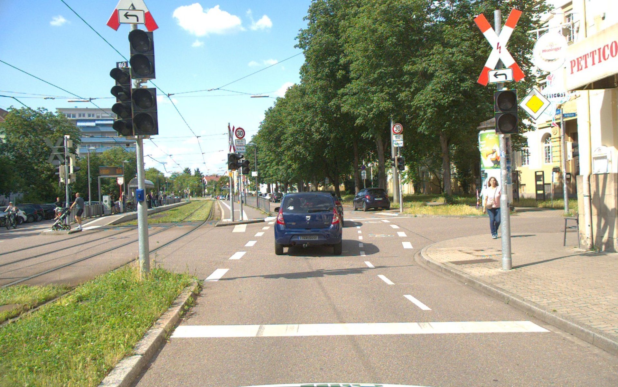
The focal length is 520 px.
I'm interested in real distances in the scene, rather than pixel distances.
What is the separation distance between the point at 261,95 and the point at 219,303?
102 ft

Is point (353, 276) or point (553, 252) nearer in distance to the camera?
point (353, 276)

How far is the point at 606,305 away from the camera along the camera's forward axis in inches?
251

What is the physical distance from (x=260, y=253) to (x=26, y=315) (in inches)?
294

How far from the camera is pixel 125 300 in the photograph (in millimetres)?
7146

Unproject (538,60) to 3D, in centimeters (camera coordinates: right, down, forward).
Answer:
(518, -285, 1201)

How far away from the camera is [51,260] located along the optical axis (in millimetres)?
13126

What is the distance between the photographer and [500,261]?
10149 millimetres

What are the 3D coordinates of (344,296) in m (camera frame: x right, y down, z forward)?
(0.46, 1.53, 7.86)

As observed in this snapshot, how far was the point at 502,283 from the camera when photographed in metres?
8.26

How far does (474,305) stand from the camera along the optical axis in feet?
23.4

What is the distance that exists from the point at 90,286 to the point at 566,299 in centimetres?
709

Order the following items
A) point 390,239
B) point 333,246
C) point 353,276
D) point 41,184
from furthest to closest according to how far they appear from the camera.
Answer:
point 41,184 > point 390,239 > point 333,246 > point 353,276

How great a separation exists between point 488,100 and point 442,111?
3452mm

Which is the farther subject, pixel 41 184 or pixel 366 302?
pixel 41 184

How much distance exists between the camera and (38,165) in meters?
64.5

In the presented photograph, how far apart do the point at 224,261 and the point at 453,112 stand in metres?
19.0

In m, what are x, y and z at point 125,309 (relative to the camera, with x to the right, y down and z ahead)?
(-2.31, 1.39, 6.37)

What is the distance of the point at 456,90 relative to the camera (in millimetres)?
26172

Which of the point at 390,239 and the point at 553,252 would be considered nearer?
the point at 553,252

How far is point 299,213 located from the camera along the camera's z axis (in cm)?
1257

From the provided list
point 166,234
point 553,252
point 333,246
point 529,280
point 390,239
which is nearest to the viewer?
point 529,280

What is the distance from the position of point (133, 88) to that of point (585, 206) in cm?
950
